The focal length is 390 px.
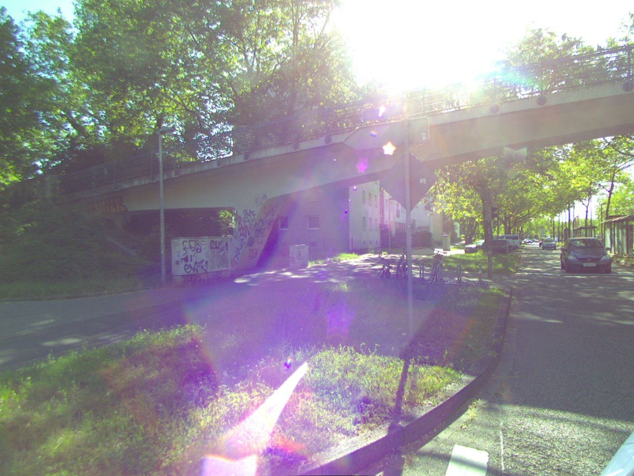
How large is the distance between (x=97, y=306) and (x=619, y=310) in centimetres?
1131

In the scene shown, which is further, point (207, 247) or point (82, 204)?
point (82, 204)

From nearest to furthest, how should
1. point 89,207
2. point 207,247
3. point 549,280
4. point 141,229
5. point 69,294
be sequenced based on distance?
1. point 69,294
2. point 207,247
3. point 549,280
4. point 89,207
5. point 141,229

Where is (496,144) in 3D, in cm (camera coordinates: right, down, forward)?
(603, -303, 1295)

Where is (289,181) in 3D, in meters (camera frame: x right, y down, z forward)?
(-1.10, -2.15, 15.67)

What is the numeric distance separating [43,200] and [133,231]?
432 cm

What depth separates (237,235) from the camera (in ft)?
54.7

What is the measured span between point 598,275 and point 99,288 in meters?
17.5

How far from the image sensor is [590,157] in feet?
96.6

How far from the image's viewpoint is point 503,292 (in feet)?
37.2

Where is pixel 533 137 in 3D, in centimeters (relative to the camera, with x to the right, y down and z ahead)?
(687, -306, 1217)

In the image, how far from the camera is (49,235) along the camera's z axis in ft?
44.8

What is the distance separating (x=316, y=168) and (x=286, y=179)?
135 centimetres

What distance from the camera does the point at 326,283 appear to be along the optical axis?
11.6m

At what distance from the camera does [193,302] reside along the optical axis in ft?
29.8

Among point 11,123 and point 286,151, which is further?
point 11,123

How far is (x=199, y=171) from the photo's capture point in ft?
52.2

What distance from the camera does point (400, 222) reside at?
6088cm

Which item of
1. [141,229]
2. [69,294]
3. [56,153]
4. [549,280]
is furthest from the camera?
[56,153]

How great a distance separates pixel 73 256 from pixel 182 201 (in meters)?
5.54

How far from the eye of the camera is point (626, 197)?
6891 cm

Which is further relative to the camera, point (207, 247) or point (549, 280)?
point (549, 280)

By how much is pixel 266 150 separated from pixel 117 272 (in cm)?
654
